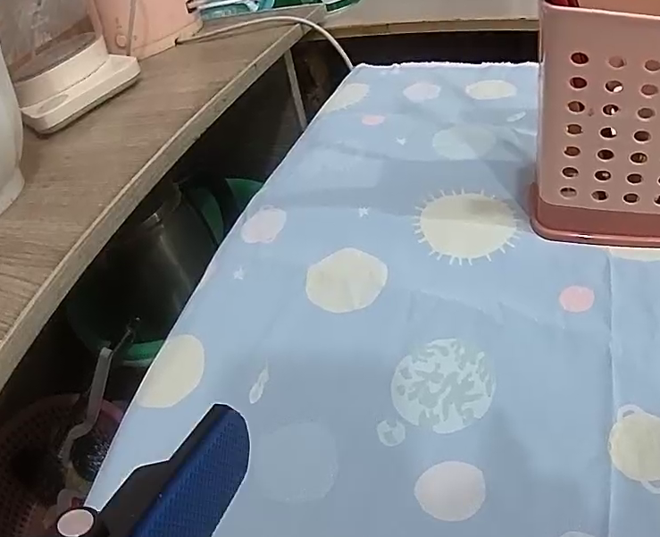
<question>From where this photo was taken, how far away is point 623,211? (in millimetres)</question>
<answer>288 mm</answer>
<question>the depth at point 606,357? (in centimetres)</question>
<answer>24.4 cm</answer>
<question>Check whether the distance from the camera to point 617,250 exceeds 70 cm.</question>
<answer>no</answer>
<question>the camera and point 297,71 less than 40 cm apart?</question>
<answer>no</answer>
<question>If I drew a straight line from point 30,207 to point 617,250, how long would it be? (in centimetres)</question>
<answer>44.3 cm</answer>
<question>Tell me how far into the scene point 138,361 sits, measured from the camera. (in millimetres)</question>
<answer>589 mm</answer>
